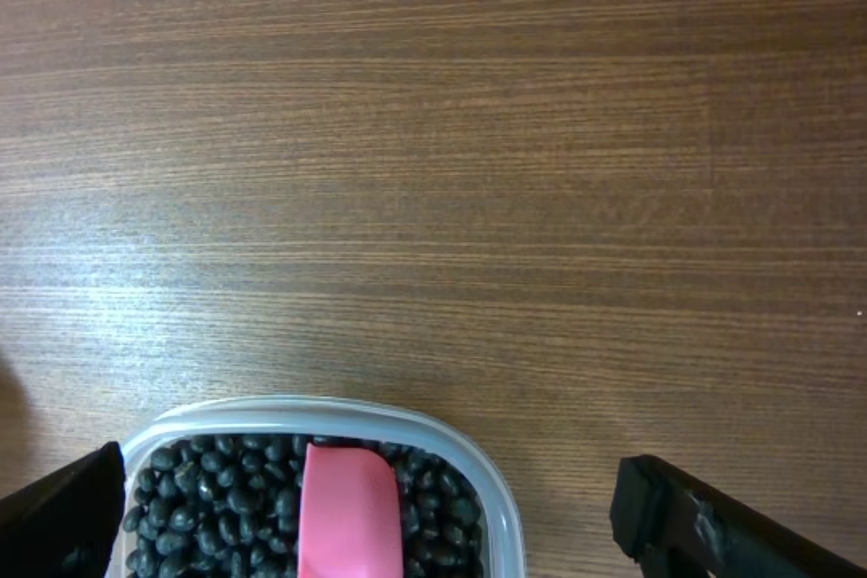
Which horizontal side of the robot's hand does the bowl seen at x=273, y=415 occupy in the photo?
left
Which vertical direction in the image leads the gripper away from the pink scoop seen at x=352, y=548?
up
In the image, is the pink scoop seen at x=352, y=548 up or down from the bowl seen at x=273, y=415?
down
